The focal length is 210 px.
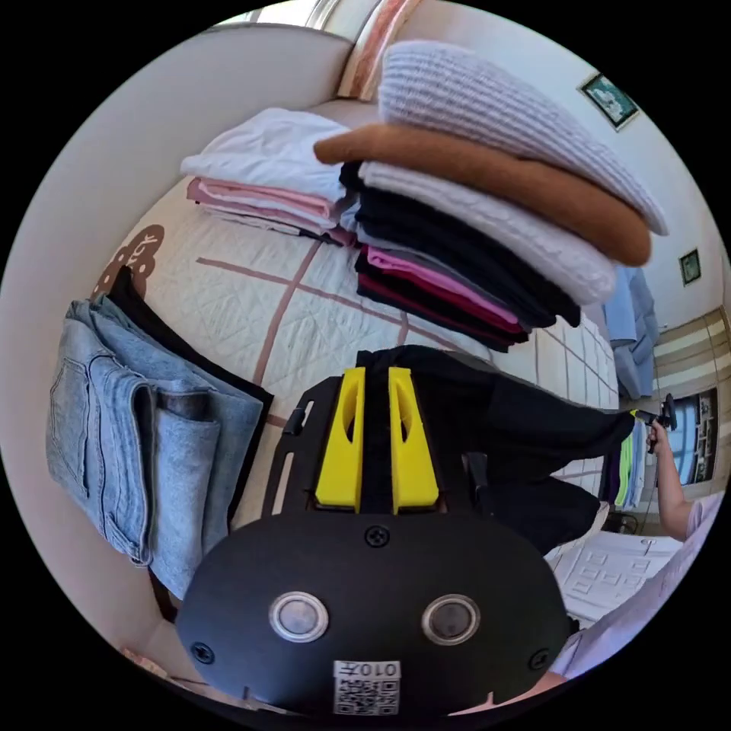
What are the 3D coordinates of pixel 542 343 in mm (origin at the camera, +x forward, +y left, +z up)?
(432, -439, 72)

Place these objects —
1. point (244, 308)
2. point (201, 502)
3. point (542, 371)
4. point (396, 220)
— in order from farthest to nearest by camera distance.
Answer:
point (542, 371), point (244, 308), point (396, 220), point (201, 502)

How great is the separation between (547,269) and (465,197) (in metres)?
0.115

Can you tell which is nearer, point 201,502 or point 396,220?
point 201,502

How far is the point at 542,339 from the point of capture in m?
0.436

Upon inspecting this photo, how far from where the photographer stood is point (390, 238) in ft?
0.654

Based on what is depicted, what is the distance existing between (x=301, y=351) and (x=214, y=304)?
0.144 metres

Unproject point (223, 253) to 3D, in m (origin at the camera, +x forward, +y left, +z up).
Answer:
(0.255, 0.227, 0.184)

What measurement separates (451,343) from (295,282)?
0.260m

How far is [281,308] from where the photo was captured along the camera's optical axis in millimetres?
268

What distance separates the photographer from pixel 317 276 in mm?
293

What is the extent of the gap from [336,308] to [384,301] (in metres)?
0.074

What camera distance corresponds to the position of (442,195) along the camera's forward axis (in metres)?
0.130

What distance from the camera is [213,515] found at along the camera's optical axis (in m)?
0.132

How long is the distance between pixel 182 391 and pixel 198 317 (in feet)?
0.570

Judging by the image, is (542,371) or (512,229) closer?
(512,229)

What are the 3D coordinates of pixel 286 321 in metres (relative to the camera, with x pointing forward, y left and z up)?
(0.267, 0.110, 0.067)

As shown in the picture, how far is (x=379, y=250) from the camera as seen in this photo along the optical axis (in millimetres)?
228

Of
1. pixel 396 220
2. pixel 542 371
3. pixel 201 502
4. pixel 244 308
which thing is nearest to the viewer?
pixel 201 502

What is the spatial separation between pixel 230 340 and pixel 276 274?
0.116m

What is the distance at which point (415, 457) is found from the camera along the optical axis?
0.074 m

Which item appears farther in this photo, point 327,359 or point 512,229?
point 327,359

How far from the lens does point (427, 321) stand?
0.328m
